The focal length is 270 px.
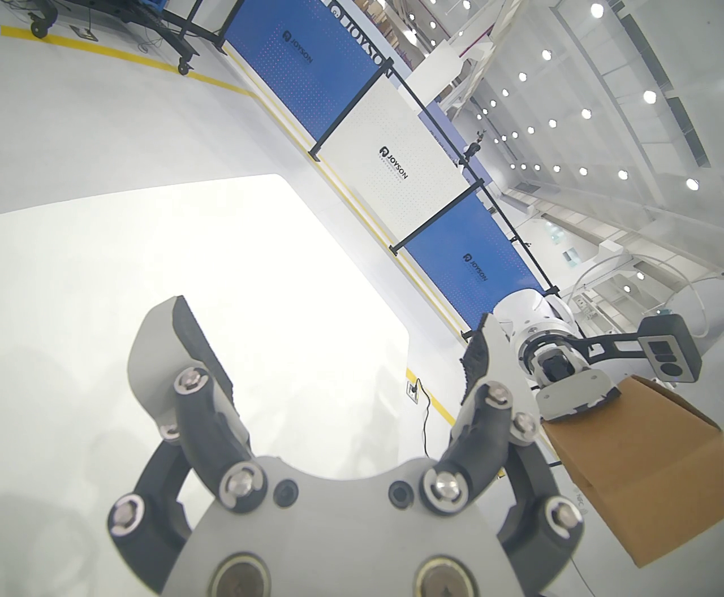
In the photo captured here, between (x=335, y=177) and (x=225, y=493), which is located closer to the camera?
(x=225, y=493)

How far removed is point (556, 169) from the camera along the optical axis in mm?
5988

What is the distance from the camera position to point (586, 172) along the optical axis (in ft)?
17.742

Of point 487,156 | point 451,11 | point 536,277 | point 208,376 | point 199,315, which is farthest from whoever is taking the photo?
point 487,156

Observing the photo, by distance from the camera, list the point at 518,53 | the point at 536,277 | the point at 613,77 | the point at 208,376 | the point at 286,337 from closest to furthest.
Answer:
1. the point at 208,376
2. the point at 286,337
3. the point at 536,277
4. the point at 613,77
5. the point at 518,53

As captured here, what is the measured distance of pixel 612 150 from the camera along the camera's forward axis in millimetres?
4481

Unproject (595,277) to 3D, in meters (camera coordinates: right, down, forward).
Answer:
(4.817, -0.491, 4.992)

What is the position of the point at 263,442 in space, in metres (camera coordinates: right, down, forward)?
(-0.097, 0.164, 0.315)

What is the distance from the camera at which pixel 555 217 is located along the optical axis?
5.867m

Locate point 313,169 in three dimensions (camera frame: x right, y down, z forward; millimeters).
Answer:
(-362, -1461, 2926)

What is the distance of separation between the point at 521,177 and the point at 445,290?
5.184 metres

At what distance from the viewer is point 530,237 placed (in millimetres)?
5954

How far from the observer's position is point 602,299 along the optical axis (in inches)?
204.74

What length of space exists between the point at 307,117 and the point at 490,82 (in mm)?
5547

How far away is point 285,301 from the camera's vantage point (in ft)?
1.560

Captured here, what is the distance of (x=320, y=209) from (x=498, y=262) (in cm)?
203.9

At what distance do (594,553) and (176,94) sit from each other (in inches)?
105.54

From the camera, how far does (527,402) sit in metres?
0.079

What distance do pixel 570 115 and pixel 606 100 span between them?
84.2 centimetres

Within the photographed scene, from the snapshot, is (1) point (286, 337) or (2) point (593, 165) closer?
(1) point (286, 337)

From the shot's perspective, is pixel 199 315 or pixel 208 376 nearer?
pixel 208 376

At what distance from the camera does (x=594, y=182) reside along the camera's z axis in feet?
17.798

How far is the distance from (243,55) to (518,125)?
6.239 metres
